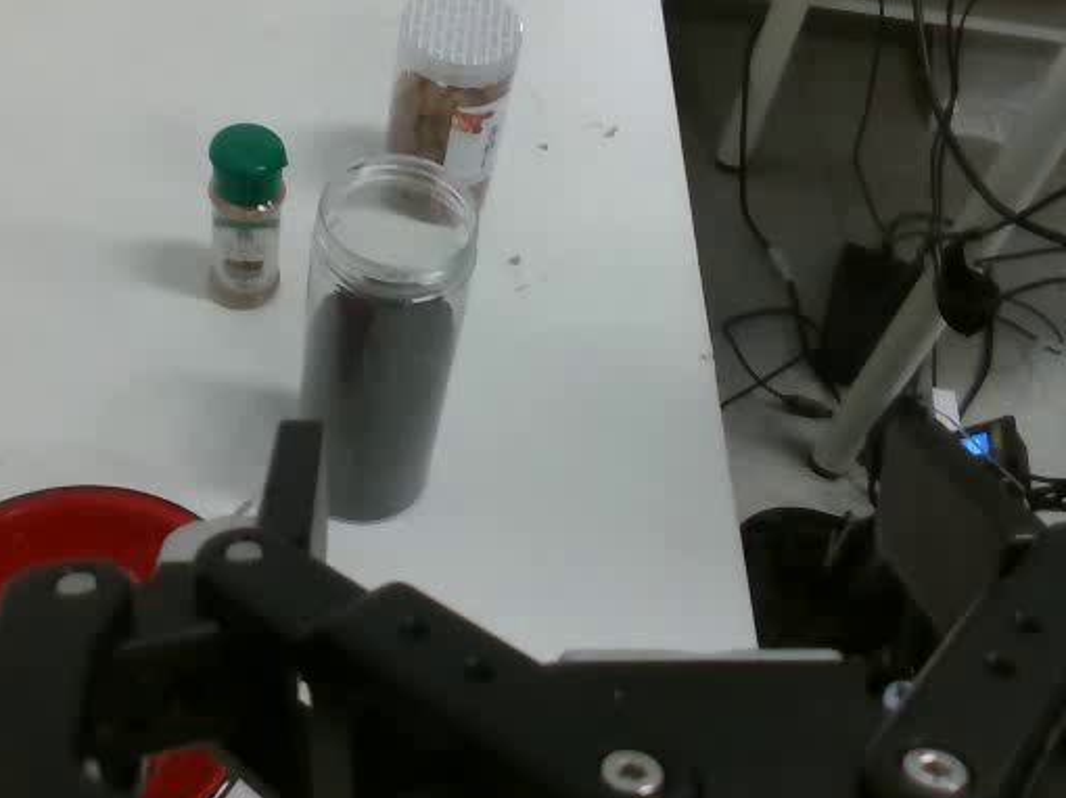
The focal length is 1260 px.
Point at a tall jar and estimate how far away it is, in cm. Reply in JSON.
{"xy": [394, 232], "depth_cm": 46.4}
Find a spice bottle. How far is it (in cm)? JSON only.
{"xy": [245, 149], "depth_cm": 59.6}
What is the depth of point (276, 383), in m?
0.636
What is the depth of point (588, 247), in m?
0.719
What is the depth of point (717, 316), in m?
1.428
